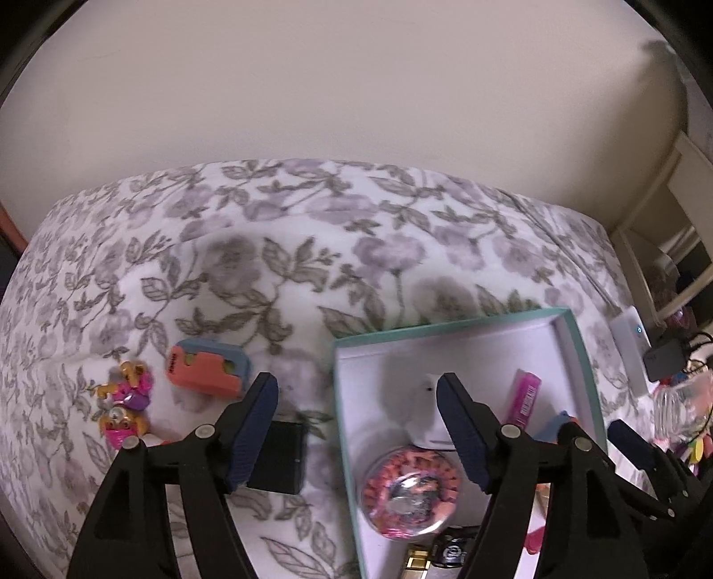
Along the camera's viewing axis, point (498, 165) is 325 millimeters out.
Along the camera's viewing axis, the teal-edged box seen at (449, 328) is 203 millimeters out.
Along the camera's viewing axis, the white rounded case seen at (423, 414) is 186 millimeters out.
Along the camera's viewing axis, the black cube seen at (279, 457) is 153 millimeters out.
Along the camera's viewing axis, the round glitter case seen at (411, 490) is 146 millimeters out.
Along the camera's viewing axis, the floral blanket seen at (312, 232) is 271 millimeters out.
